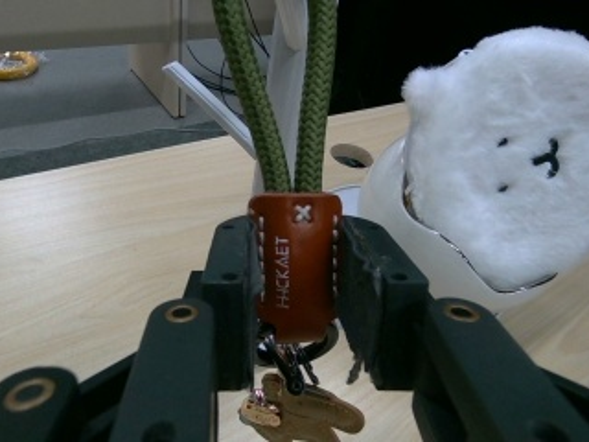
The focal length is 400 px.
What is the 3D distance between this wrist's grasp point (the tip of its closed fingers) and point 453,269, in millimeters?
149

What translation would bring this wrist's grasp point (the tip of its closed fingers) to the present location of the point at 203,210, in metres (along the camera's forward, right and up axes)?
(0.228, -0.081, 0.016)

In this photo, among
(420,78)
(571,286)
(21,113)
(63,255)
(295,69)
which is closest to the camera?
(295,69)

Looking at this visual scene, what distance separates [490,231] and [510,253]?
18 mm

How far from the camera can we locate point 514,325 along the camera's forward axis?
314mm

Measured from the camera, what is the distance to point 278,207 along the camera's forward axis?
0.304 ft

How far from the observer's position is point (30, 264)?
266 mm

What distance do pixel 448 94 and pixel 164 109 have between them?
1.68m

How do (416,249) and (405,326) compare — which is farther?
(416,249)

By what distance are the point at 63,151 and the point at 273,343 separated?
1.53 m

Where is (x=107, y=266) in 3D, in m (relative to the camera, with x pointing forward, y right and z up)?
(0.277, -0.134, -0.032)

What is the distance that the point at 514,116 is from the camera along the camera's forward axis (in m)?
0.23

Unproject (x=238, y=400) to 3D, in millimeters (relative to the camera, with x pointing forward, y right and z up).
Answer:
(224, -32, -102)

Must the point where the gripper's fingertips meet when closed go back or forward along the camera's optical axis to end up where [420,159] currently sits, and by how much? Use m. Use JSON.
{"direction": "forward", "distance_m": 0.114}

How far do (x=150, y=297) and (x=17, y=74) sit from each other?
1924 mm

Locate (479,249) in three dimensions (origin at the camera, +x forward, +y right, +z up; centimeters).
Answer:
(23.5, 10.5, -1.6)

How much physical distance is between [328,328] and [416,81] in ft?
0.55

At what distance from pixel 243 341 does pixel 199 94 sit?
119mm

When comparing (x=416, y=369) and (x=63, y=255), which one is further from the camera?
(x=63, y=255)

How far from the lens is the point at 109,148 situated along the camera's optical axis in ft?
4.69

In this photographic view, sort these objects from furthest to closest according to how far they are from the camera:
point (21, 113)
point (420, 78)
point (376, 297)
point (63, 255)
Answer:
point (21, 113) → point (63, 255) → point (420, 78) → point (376, 297)

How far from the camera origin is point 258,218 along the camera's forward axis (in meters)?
0.10

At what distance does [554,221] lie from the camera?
241 millimetres

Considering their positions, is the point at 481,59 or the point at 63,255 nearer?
the point at 481,59

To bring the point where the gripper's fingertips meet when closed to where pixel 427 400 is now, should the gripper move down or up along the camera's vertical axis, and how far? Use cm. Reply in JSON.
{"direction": "down", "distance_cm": 2.5}

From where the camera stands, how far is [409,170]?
0.772 feet

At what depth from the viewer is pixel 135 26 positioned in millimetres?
1356
